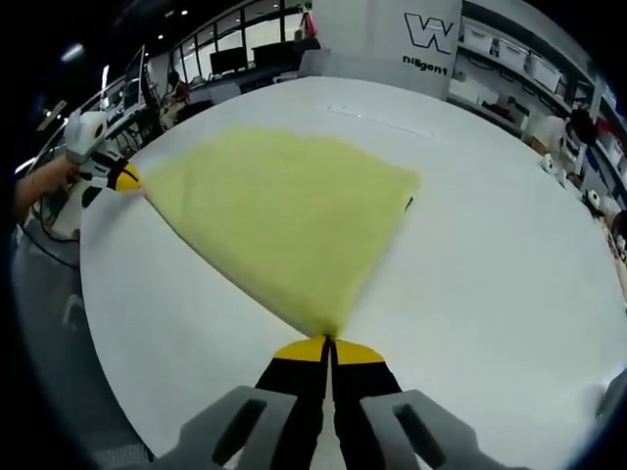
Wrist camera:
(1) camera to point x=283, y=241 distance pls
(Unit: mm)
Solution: Point x=283, y=241 has a depth from the camera of 162 millimetres.
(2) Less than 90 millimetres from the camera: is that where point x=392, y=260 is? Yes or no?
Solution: no
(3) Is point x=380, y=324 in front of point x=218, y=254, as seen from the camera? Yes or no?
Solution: yes
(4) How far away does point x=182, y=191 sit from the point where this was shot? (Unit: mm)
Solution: From the viewpoint of this photo, point x=182, y=191 is 212 millimetres away.
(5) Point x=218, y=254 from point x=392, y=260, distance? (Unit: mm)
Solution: The Euclidean distance from point x=218, y=254 to point x=392, y=260 measures 143 millimetres.
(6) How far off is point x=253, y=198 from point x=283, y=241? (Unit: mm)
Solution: The actual distance between point x=283, y=241 and point x=253, y=198 is close to 67 millimetres.
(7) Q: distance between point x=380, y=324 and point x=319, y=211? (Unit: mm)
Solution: Point x=319, y=211 lies at a distance from point x=380, y=324 of about 107 millimetres.
